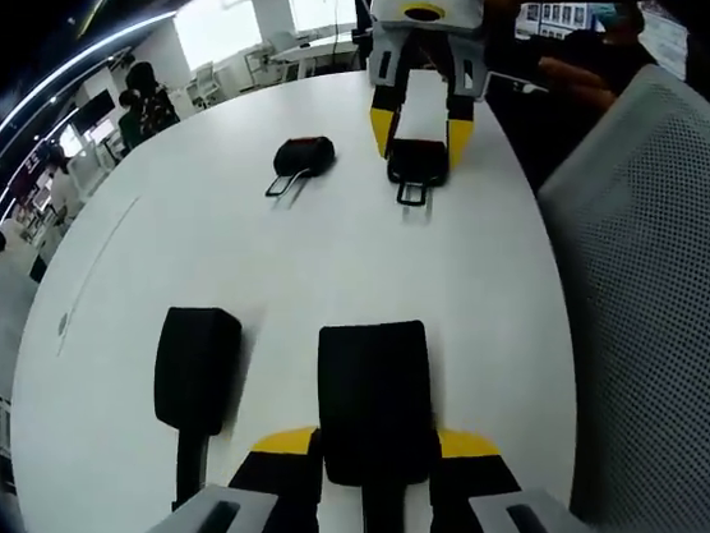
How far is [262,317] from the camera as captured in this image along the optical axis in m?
0.162

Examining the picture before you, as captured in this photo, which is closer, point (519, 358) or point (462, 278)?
point (519, 358)

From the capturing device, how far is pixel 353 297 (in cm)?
16.1

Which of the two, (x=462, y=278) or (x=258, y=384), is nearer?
(x=258, y=384)

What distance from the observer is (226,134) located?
37.5 cm

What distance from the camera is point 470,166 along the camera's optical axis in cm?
22.3

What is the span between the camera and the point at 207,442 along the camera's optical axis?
0.118 metres

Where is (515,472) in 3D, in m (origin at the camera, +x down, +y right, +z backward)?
(0.101, 0.080, -0.088)

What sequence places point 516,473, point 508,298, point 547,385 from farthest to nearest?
point 508,298 → point 547,385 → point 516,473

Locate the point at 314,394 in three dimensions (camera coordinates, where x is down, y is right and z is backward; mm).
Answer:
(67, -22, -130)

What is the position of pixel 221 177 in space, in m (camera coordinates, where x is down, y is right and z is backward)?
(-0.109, -0.158, -0.282)

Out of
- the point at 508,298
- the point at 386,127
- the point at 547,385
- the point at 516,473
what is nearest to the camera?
the point at 516,473

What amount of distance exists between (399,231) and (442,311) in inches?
2.58

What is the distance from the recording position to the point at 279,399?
131mm

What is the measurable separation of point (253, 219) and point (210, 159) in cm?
19.7

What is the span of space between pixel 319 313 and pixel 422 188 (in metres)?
0.125

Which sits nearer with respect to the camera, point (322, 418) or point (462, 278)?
point (322, 418)

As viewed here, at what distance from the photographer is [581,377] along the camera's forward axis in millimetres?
118

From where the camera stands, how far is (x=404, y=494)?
93mm

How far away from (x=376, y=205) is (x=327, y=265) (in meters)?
0.064

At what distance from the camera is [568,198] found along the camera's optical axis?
0.555 feet

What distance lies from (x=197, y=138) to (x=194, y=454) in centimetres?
51.4

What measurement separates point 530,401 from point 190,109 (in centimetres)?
378.0
